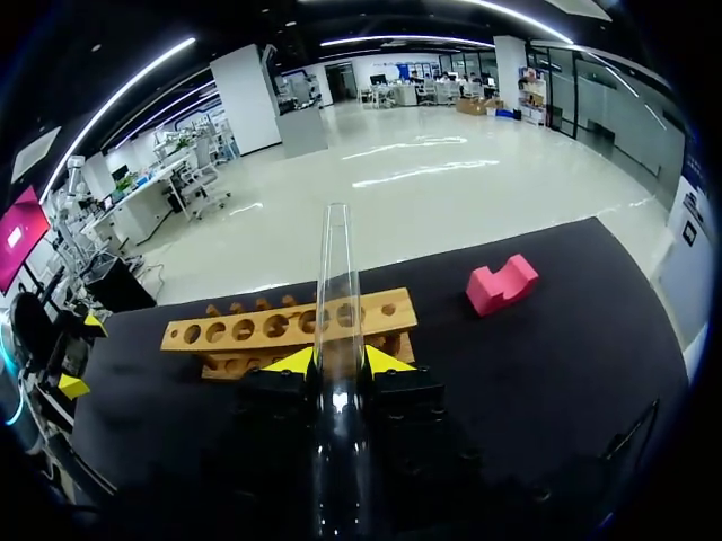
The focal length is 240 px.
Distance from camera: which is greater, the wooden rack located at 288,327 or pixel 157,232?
pixel 157,232
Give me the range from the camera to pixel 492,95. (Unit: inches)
167in
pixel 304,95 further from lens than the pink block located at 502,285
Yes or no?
yes
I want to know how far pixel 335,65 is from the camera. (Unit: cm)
469cm
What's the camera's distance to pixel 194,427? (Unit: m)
0.18m
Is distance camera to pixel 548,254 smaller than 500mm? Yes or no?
yes
